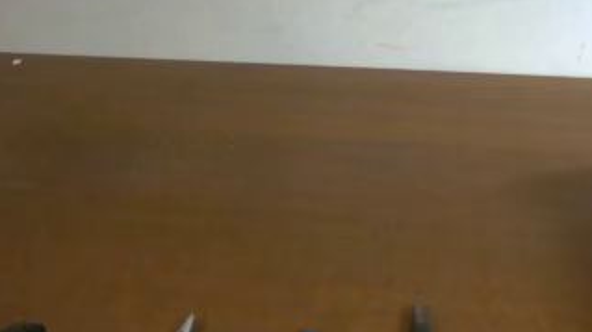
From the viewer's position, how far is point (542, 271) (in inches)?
13.83

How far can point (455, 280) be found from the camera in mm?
350

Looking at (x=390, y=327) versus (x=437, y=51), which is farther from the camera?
(x=437, y=51)

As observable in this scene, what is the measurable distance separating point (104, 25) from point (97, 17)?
0.035 ft

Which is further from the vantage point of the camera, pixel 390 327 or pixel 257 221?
pixel 257 221

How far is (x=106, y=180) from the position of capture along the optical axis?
464 millimetres

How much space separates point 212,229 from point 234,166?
0.08 m

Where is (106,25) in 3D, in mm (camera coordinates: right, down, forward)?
(-201, -151, 660)

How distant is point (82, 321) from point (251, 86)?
1.017 ft

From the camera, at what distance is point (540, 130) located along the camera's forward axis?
19.46 inches

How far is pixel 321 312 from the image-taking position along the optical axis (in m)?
0.34

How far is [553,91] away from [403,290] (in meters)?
0.31

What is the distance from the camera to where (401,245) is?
0.38 m

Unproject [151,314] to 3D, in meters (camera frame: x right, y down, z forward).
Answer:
(-0.079, 0.082, 0.346)

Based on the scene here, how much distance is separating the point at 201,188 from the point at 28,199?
12.1 centimetres

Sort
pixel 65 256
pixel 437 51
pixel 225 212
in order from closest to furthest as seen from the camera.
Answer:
pixel 65 256
pixel 225 212
pixel 437 51

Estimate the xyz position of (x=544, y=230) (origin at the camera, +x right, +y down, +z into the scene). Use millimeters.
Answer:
(164, 43, 385)

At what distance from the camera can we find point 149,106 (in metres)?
0.57

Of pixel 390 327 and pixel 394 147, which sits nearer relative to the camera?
pixel 390 327

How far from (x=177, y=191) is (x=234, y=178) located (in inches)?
1.66

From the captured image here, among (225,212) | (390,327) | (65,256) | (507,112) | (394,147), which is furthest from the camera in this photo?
(507,112)

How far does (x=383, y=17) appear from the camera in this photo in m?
0.59

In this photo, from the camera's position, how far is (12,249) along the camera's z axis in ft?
1.32
